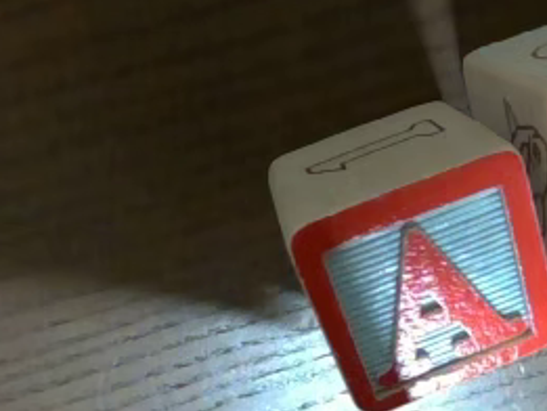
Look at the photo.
Estimate how far the spot at (101, 391) lies from the spot at (214, 217) in the physical scene. Tell me briefly.
approx 0.036 m
The spot at (462, 323) — depth? Tell me briefly.
About 0.083 m from the camera.
Give the depth of the spot at (372, 34) relative to the camera. Answer in a sentence.
That's 0.101 m.
How far back from the lens is the spot at (317, 403)? Tell me briefly.
Estimated at 0.120 m.
Estimate the distance between the camera and the spot at (57, 49). Answer in a sentence.
Its depth is about 0.098 m.
